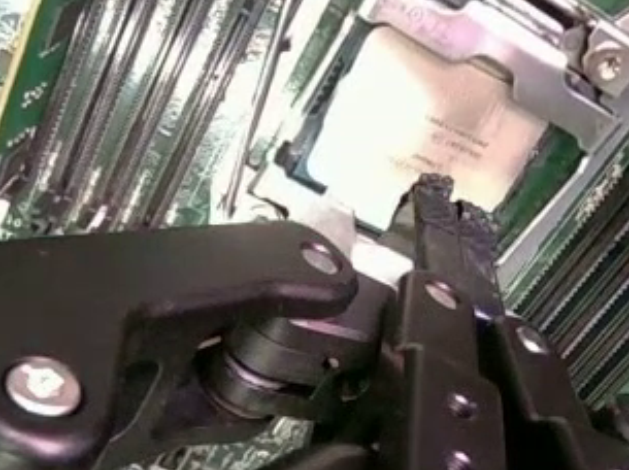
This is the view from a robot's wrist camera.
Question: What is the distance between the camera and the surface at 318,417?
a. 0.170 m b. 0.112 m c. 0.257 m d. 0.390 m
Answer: b. 0.112 m

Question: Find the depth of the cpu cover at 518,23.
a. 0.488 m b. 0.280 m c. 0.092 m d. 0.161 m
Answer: d. 0.161 m

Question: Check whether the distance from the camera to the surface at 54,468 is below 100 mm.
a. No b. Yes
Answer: b. Yes

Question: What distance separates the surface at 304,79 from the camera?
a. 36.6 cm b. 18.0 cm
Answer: b. 18.0 cm

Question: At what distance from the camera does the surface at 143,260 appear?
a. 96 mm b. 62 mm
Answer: a. 96 mm

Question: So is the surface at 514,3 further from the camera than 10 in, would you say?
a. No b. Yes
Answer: a. No

